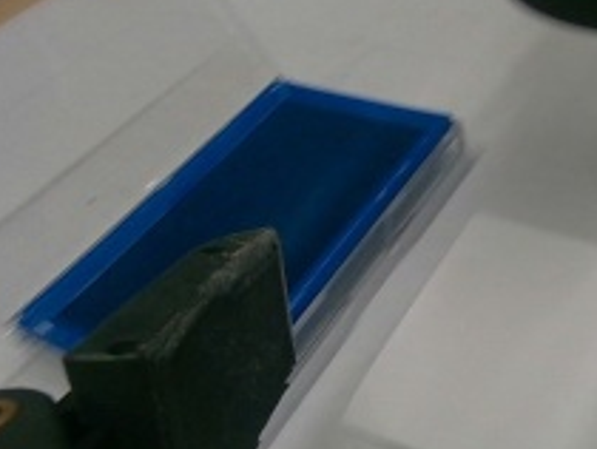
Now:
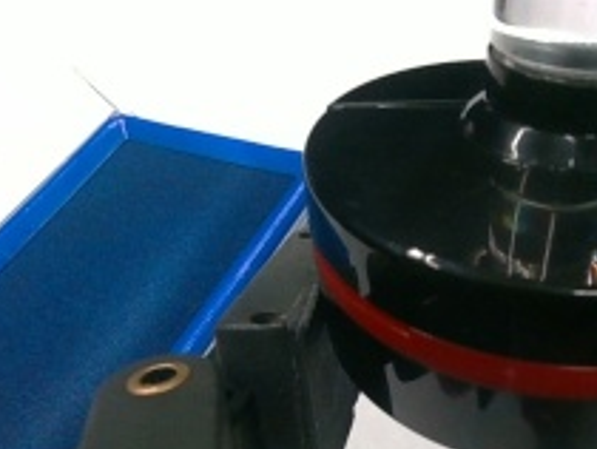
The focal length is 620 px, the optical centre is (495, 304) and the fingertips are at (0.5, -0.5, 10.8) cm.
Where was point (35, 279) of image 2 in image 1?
[217, 197]
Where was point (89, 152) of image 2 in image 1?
[255, 108]
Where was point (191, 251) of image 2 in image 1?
[340, 180]
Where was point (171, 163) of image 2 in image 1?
[321, 119]
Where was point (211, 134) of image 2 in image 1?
[354, 100]
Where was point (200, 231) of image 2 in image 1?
[346, 166]
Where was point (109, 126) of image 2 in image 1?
[271, 90]
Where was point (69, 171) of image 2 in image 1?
[241, 122]
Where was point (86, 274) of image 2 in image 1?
[257, 194]
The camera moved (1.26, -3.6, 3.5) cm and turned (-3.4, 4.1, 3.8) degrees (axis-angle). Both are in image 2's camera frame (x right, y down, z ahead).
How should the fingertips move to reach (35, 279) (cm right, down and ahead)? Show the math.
Same point in image 1: (217, 197)
Lens distortion: small
Without the rotation = (217, 197) rotated by (3.4, -4.1, -3.8) degrees = (150, 175)
Parallax in x = 150 - 35 = 115 px
Pixels from centre = 150 - 495 = -345 px
Depth = (focal length * move right - pixels from centre * move ahead) / parallax = (620 * 1.26 - (-345) * 3.5) / 115 = (781.2 - (-1207.5)) / 115 = 1988.7 / 115 = 17.3 cm
Right of the camera ≈ -13.0 cm
Down from the camera ≈ -0.7 cm
From the fingertips = (right, down, depth) - fingertips = (-13.0, -0.7, 17.3) - (0.5, -0.5, 10.8) = (-13.5, -0.2, 6.5) cm
Between the fingers? no
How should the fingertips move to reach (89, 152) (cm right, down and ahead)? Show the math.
Same point in image 1: (255, 108)
Lens distortion: small
Without the rotation = (255, 108) rotated by (3.4, -4.1, -3.8) degrees = (182, 79)
Parallax in x = 182 - 89 = 93 px
Pixels from centre = 182 - 495 = -313 px
Depth = (focal length * move right - pixels from centre * move ahead) / parallax = (620 * 1.26 - (-313) * 3.5) / 93 = (781.2 - (-1095.5)) / 93 = 1876.7 / 93 = 20.2 cm
Right of the camera ≈ -13.4 cm
Down from the camera ≈ -5.0 cm
From the fingertips = (right, down, depth) - fingertips = (-13.4, -5.0, 20.2) - (0.5, -0.5, 10.8) = (-13.9, -4.5, 9.4) cm
Between the fingers? no
